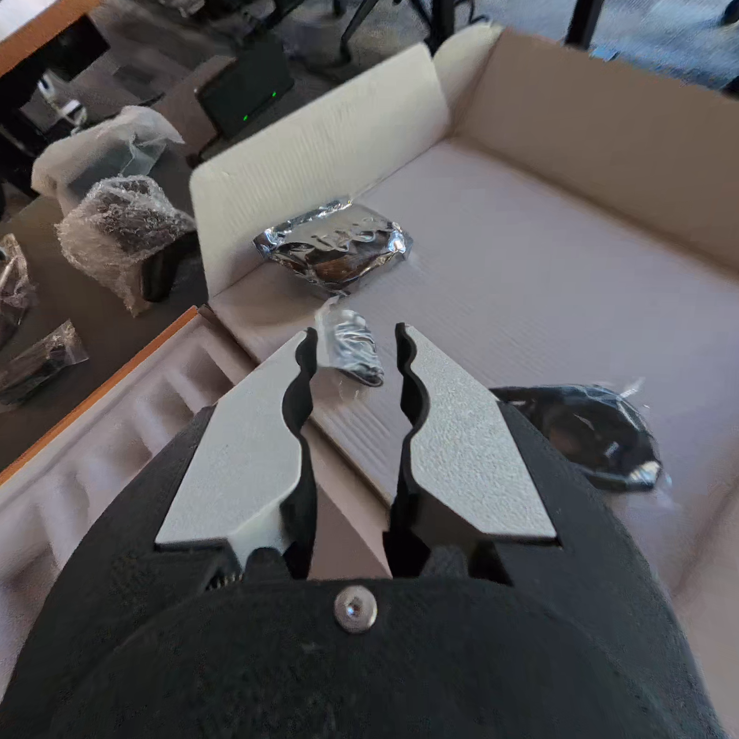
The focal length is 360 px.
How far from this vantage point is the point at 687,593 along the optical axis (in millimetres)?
168

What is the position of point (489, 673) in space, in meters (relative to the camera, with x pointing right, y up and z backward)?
(0.015, -0.038, -0.045)

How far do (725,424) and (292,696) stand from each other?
0.867 ft

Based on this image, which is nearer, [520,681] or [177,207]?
[520,681]

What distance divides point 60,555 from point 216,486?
0.259 m

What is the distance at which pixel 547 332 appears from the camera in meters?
0.237

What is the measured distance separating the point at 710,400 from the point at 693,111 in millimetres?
195

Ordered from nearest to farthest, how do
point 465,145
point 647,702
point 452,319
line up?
point 647,702 → point 452,319 → point 465,145

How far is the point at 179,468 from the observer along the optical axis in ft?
0.248

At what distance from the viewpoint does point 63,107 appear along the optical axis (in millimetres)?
1835

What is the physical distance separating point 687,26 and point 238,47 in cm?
194.8

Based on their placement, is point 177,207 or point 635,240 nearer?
point 635,240

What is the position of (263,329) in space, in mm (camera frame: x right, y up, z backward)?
(-77, 30, -253)

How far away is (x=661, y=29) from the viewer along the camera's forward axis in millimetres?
1305

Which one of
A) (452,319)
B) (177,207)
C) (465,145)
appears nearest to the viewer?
(452,319)

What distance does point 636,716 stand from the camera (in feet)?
0.140

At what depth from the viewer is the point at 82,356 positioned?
14.81 inches

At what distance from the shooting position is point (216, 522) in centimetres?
6.6

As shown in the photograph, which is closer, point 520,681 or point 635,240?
point 520,681

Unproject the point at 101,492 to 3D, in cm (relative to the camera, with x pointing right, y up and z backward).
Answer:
(-18.8, -8.5, -24.4)

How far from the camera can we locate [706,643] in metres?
0.145

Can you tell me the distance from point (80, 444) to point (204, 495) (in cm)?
26.2

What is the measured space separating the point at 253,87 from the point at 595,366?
1.661 feet
